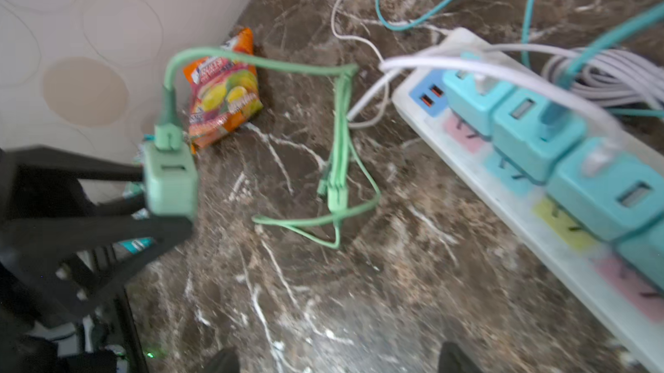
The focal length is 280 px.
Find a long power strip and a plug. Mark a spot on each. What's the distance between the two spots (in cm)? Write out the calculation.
Long power strip: pixel (646, 322), depth ≈ 14.2 cm
Plug: pixel (534, 154), depth ≈ 14.9 cm
Gap across the image ≈ 9.6 cm
Depth gap = 14.9 − 14.2 = 0.7 cm
Straight-line distance = √(gap across the image² + depth gap²) = √(9.6² + 0.7²) = 9.6 cm
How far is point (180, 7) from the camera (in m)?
0.47
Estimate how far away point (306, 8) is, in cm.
38.6
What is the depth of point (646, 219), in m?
0.12
